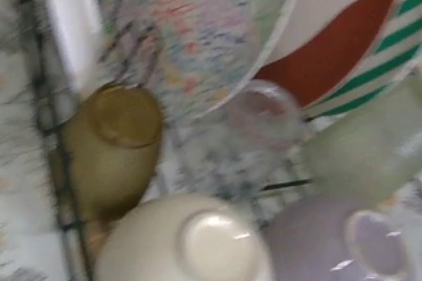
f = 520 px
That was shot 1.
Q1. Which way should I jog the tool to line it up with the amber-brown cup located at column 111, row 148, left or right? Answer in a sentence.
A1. To grasp the amber-brown cup located at column 111, row 148, the jaws have to slide left.

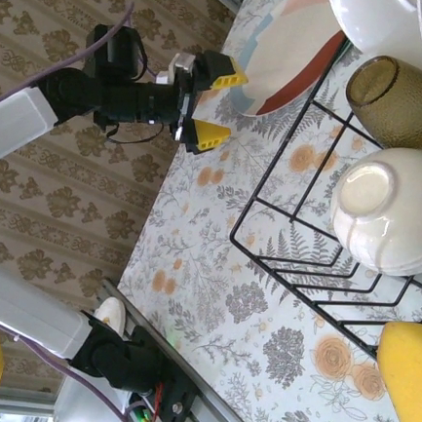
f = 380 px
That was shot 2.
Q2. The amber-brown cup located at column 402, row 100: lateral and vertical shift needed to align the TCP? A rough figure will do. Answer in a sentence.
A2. The alignment correction needed for the amber-brown cup located at column 402, row 100 in the gripper's frame is 18 centimeters right and 1 centimeter up.

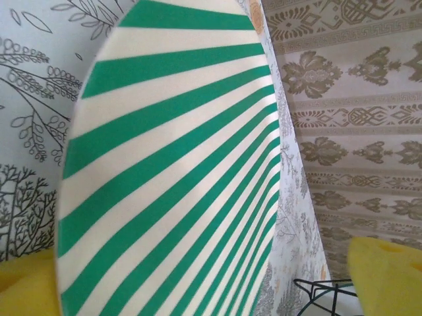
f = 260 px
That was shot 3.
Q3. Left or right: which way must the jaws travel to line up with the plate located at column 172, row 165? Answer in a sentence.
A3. In the photo, the plate located at column 172, row 165 is found to the left of the gripper.

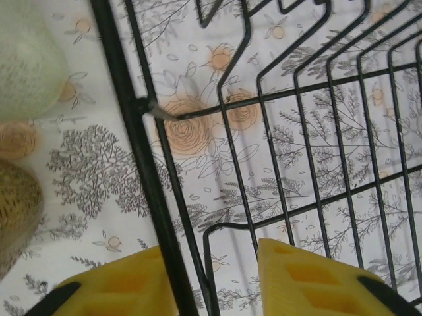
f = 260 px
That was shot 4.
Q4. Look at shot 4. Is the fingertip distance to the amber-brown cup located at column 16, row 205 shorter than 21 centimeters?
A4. yep

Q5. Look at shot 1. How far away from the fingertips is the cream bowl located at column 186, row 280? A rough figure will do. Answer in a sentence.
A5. The gap from the gripper tips to the cream bowl located at column 186, row 280 is around 20 centimeters.

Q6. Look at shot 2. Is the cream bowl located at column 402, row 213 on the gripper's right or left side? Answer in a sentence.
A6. The cream bowl located at column 402, row 213 lies to the gripper's right.

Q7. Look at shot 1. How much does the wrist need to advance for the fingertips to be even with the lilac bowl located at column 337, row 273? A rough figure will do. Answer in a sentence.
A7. The approach-axis offset between the TCP and the lilac bowl located at column 337, row 273 is 18 centimeters.

